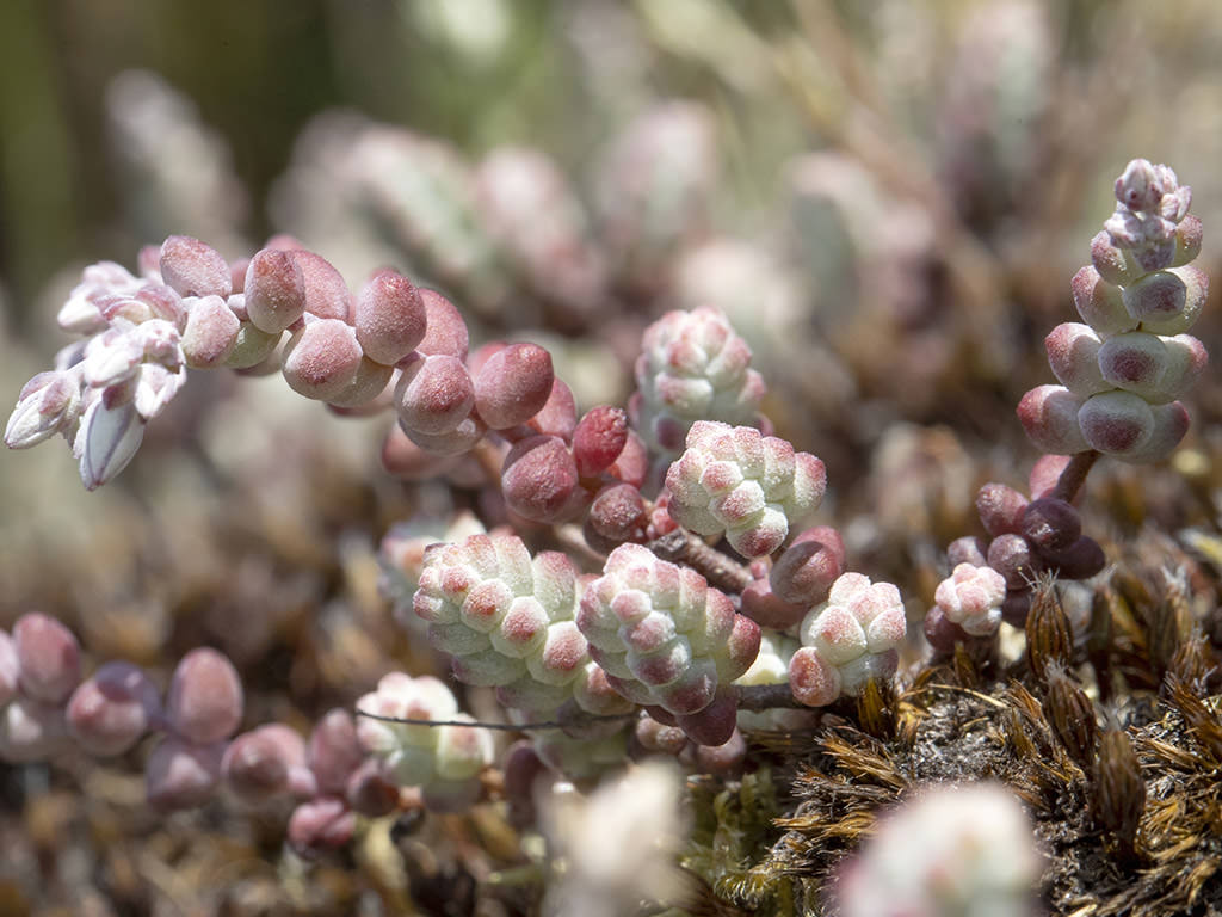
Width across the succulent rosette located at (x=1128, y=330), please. Around 0.3 inches
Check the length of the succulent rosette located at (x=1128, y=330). Around 0.5 inches
